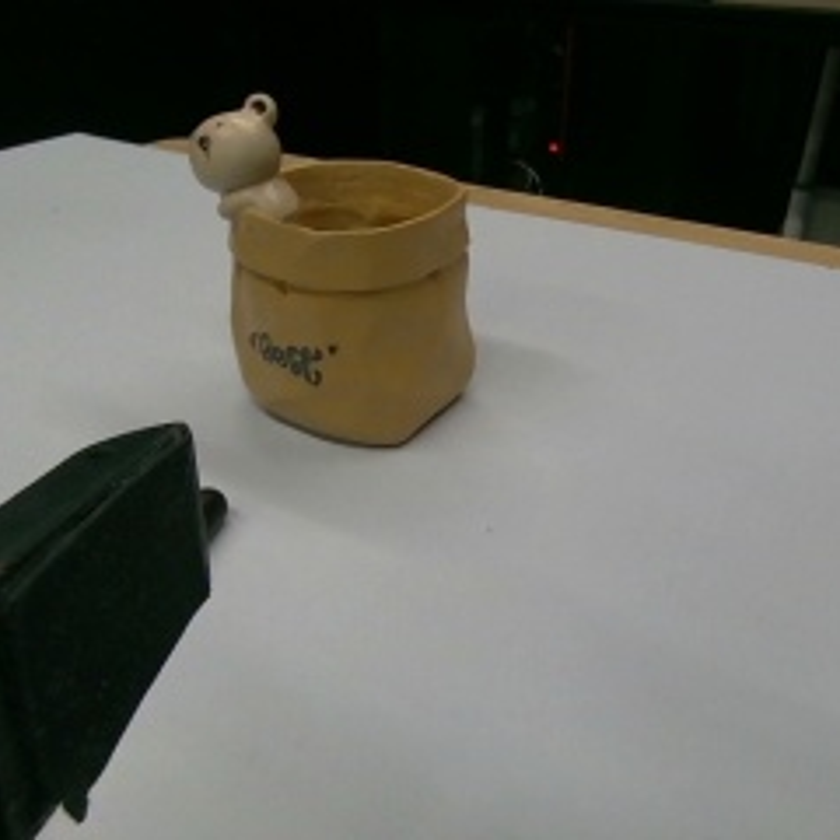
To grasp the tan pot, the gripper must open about 7.6 cm.
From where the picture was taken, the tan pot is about 22.8 cm away.
